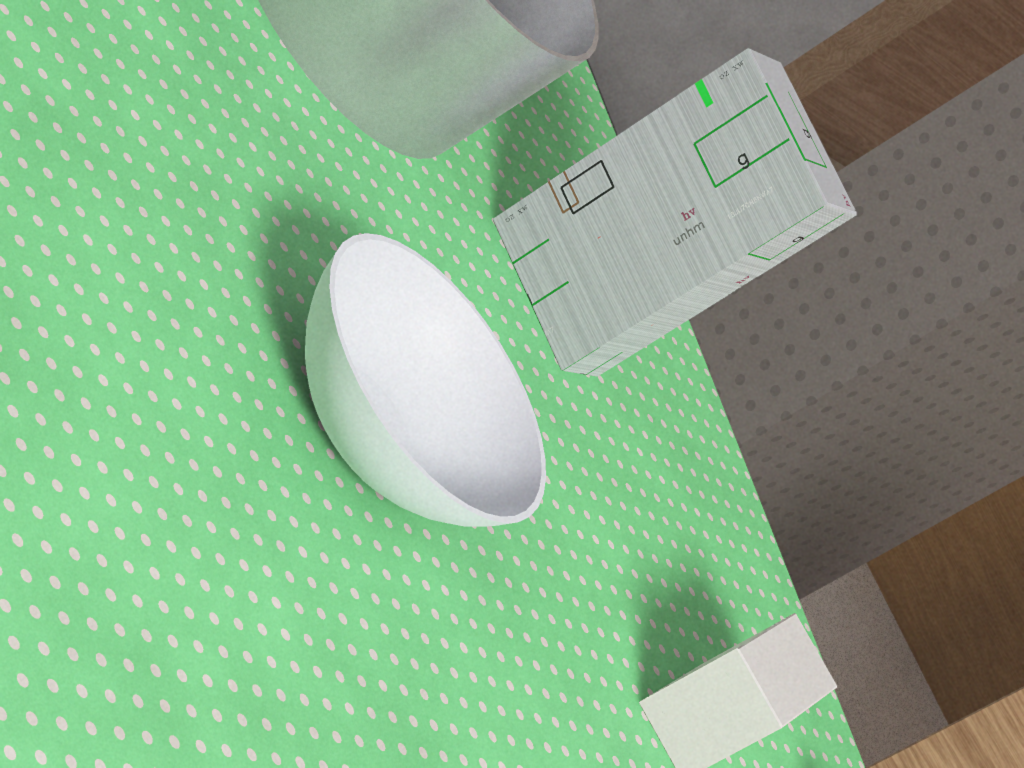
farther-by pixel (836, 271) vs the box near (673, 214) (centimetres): 144
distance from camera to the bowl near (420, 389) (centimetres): 112
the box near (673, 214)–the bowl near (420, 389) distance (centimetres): 20
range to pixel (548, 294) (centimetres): 129
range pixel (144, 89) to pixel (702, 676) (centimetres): 36
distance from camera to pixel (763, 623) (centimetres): 132
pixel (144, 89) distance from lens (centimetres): 108
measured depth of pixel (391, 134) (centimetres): 124
